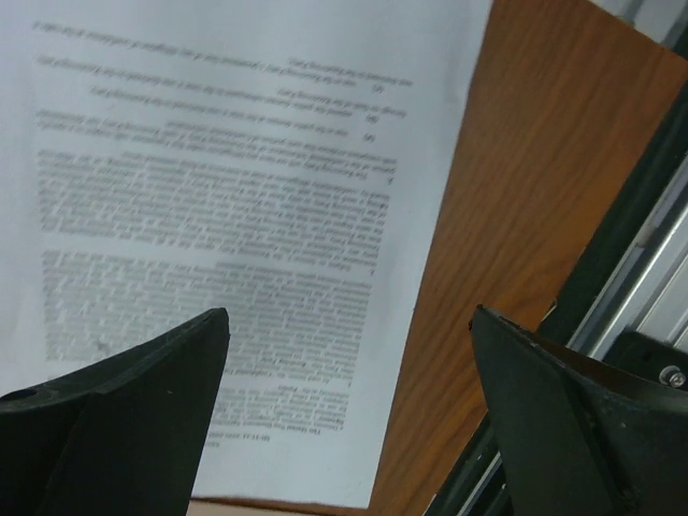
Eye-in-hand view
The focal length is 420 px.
Question: how far forward must the claw go to be level with the metal rail located at x=634, y=311
In cm, please.
Answer: 5.9 centimeters

Question: Am I, at my fingertips, closer than 20 centimeters to the files located at x=215, y=215? Write 1 for yes and 0 for no.
Answer: 1

Question: need to line the fingers up with the metal rail located at x=634, y=311, which way, left or right?
Answer: right

